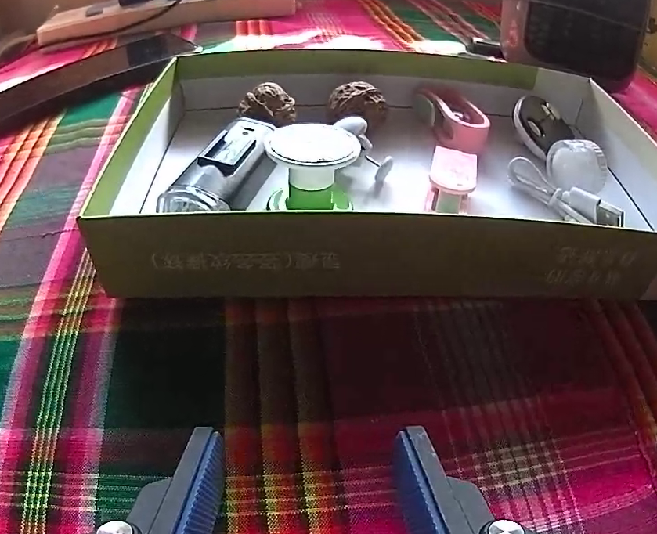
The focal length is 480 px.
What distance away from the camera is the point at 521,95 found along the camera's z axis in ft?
0.841

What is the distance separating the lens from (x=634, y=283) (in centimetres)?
15.9

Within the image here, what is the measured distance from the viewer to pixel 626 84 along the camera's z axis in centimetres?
31.1

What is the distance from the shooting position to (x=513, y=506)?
0.111 meters

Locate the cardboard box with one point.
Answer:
(386, 260)

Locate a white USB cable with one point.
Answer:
(570, 196)

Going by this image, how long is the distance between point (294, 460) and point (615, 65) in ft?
1.178

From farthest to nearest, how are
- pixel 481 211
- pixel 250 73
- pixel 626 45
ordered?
1. pixel 626 45
2. pixel 250 73
3. pixel 481 211

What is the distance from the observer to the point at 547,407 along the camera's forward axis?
13.4 centimetres

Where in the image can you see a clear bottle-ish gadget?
(214,171)

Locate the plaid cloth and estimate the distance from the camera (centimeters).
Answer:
[308,413], 13.1 centimeters

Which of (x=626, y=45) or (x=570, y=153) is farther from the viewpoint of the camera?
(x=626, y=45)

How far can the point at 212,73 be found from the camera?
0.789 feet

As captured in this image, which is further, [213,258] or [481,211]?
[481,211]

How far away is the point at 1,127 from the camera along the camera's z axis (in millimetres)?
250

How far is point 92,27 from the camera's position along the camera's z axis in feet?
1.253

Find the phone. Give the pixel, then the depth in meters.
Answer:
(89,75), 0.287 meters

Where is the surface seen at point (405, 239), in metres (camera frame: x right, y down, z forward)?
(0.022, -0.008, 0.141)

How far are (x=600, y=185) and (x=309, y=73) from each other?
0.157 metres

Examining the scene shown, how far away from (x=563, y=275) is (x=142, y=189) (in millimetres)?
166

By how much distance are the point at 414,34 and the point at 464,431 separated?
0.366 metres

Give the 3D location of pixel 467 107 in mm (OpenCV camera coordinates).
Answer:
(72, -84, 236)
